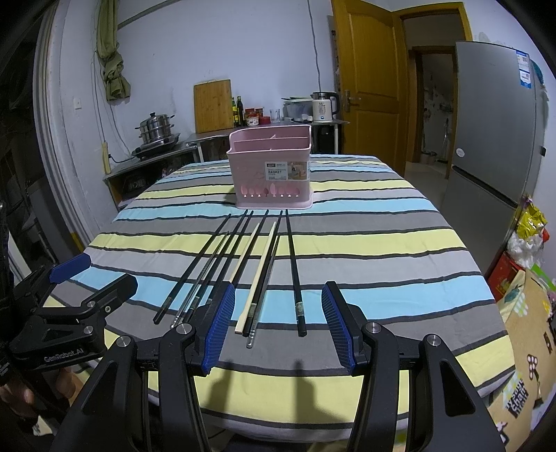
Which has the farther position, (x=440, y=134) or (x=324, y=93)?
(x=440, y=134)

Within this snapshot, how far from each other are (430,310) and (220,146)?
1.715 metres

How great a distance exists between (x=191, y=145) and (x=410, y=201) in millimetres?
1311

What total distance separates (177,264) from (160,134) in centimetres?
138.7

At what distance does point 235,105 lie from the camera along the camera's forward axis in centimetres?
151.2

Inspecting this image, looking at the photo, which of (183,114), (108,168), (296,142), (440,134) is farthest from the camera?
(440,134)

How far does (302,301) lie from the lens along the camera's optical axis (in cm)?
22.0

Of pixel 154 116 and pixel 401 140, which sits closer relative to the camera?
pixel 154 116

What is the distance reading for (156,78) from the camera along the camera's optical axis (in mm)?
1210

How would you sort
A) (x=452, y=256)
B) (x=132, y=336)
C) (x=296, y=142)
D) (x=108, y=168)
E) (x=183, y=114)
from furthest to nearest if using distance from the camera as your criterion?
(x=183, y=114), (x=108, y=168), (x=296, y=142), (x=452, y=256), (x=132, y=336)

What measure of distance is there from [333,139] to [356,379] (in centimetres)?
169.2

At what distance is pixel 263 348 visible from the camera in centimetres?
18.0

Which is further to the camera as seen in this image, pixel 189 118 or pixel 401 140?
pixel 401 140

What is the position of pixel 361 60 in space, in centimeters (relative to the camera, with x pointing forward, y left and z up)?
(121.2, -69.2, 141.0)

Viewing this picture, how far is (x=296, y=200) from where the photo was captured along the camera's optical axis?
0.377m

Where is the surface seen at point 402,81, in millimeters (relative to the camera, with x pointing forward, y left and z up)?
(1357, -1183, 1424)

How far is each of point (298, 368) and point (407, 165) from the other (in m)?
3.335

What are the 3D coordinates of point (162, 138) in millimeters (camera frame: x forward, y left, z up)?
(1247, 809, 671)

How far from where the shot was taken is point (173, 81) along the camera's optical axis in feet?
4.196

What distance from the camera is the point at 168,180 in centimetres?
59.0

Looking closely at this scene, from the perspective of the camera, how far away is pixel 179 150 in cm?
119.7

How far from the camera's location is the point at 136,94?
1210 mm

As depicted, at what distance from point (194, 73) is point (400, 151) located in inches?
80.19
